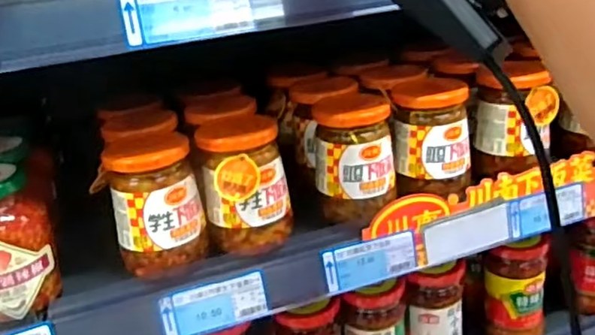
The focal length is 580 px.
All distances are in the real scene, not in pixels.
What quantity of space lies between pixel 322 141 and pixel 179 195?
125 mm

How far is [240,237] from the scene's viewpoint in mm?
460

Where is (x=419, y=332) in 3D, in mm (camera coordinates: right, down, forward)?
(123, 166, 579)

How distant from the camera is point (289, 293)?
0.48 m

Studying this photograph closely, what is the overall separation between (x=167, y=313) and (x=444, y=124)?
0.28 metres

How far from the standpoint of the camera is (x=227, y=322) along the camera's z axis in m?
0.46

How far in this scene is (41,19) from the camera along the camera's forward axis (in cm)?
35.2

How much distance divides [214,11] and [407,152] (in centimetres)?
21.6

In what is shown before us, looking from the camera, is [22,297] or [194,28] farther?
[22,297]

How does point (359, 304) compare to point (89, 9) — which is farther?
point (359, 304)

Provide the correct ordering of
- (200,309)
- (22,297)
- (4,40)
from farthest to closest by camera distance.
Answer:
(200,309)
(22,297)
(4,40)

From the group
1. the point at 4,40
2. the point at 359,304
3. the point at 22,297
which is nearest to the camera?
the point at 4,40

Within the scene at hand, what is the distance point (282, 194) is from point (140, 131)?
0.14 meters

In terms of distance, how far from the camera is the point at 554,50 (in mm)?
232

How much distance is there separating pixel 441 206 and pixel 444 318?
134 mm

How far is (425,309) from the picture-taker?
0.57 m

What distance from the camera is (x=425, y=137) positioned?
0.49 metres

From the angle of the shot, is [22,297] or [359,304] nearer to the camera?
[22,297]

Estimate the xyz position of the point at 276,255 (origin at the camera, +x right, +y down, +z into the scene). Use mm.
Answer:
(-18, 73, 478)

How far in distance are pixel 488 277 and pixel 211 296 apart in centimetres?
31.1

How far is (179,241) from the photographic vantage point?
442mm

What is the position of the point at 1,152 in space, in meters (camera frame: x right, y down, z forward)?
(-0.237, -0.012, 0.460)

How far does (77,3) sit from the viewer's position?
356 mm
